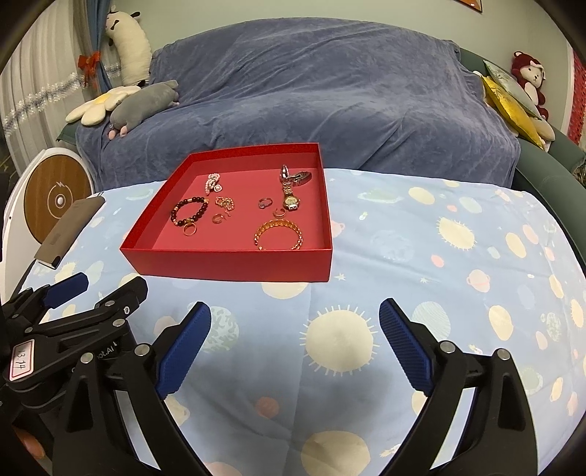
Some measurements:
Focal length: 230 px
the point at <241, 161> distance to camera (centimeters): 38.3
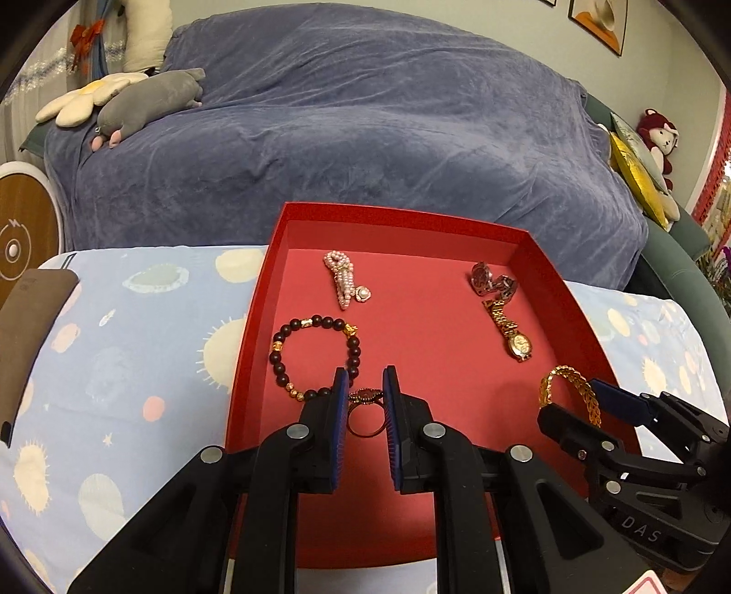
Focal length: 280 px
the point at <296, 302> distance to camera (centimeters): 21.1
